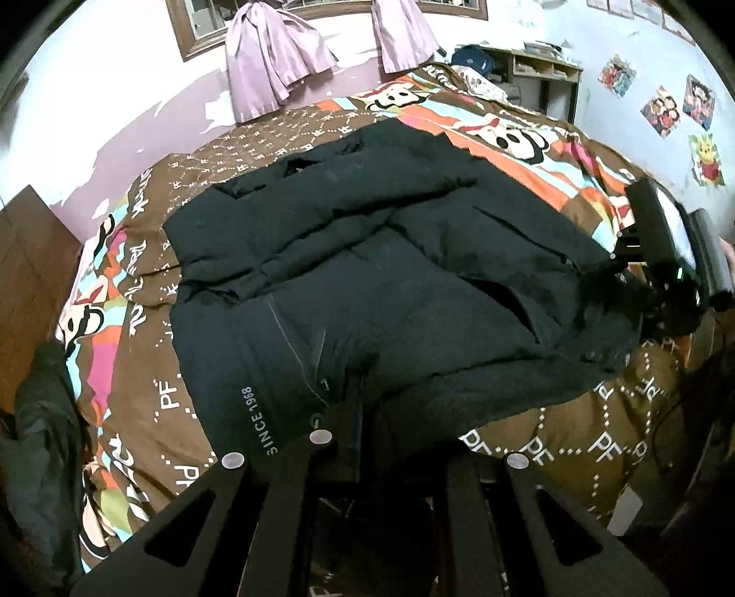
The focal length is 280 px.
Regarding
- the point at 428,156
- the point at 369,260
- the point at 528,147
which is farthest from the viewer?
the point at 528,147

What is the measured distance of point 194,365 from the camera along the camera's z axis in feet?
0.733

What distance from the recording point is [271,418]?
0.650ft

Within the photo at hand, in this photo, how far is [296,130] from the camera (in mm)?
639

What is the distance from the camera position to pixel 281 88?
828mm

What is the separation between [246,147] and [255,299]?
2.584 ft

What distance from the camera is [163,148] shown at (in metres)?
0.809

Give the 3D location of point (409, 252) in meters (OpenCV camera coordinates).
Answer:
(0.045, -0.063, 0.308)

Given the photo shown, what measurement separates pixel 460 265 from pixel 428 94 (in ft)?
3.501

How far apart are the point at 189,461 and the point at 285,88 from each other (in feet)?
3.971

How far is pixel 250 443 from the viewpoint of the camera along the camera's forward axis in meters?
0.186

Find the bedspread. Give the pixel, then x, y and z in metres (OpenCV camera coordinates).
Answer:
(570,455), at (0.174, 0.127, 0.173)

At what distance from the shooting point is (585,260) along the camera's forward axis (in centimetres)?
26.9

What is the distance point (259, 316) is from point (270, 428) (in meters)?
0.108

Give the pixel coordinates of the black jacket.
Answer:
(377, 285)

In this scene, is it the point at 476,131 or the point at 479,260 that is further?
the point at 476,131

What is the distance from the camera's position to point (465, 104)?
77.4 cm

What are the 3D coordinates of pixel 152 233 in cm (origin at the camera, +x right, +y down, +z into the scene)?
(-50.5, -17.6, 49.4)

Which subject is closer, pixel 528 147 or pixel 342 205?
pixel 342 205
